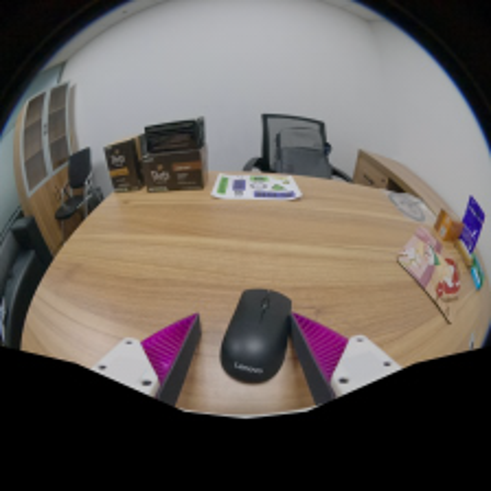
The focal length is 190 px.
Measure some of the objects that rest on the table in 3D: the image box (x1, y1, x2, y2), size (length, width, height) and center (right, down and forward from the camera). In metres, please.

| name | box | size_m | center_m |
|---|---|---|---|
| black computer mouse | [221, 289, 292, 381] | [0.093, 0.056, 0.040] | [0.012, 0.085, 0.168] |

